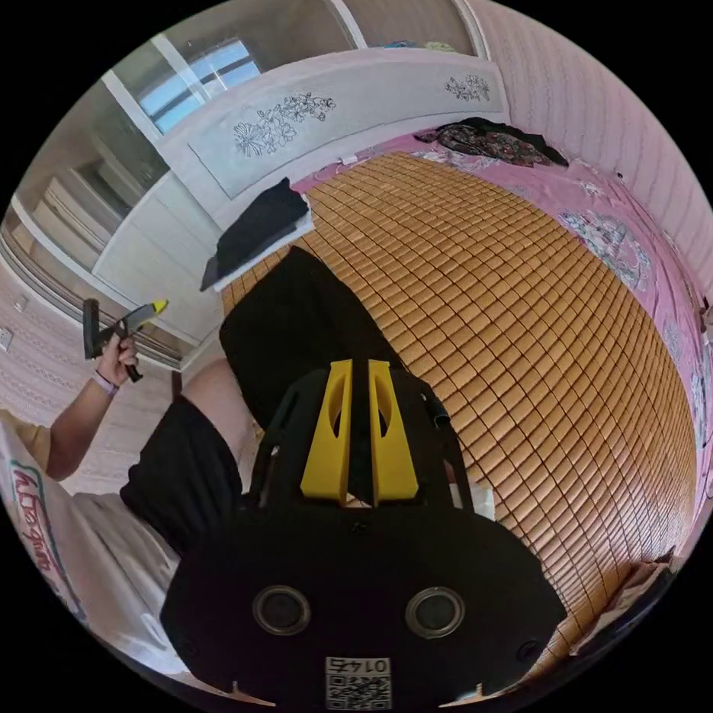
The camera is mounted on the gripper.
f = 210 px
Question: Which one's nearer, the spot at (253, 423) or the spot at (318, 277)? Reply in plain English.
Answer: The spot at (253, 423).

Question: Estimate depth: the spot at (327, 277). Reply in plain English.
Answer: Around 35.6 cm.

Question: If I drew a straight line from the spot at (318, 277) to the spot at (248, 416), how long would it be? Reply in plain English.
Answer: I'd say 26.2 cm.

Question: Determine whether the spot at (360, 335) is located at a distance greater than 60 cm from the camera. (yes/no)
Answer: No.

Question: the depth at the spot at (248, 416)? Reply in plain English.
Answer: 31.1 cm, roughly.

